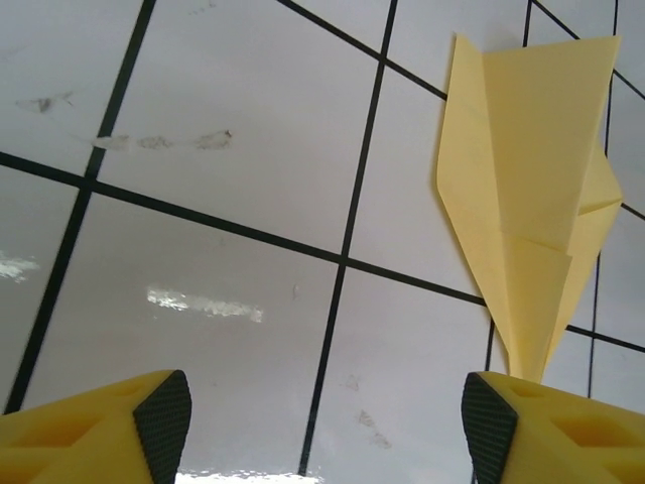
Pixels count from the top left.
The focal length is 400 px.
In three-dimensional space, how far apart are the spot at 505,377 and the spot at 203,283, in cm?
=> Roughly 10.2 centimeters
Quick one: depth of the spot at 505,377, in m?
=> Roughly 0.086 meters
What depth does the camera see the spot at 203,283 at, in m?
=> Roughly 0.144 meters
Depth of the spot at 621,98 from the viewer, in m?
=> Roughly 0.303 meters
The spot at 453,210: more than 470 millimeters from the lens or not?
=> No
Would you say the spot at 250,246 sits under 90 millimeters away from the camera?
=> No
